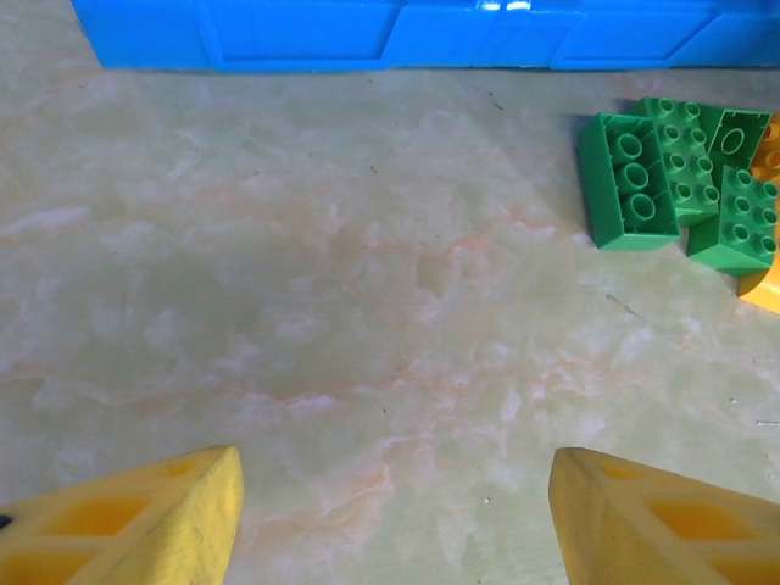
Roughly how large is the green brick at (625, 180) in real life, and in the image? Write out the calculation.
Real span ≈ 6.7 cm
Edges: (612, 115), (639, 249)
Span in the image = sqrt((639 - 612)^2 + (249 - 115)^2) = 137 px
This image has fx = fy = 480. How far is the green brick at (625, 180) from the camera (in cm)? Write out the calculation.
Distance = focal length * real span / span in the image = 480 * 6.7 / 137 = 23.5 cm
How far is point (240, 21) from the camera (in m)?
0.172
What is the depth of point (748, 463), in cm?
22.0
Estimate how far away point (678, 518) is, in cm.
7.1
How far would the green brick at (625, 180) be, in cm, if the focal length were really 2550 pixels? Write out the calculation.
Distance = focal length * real span / span in the image = 2550 * 6.7 / 137 = 124.7 cm
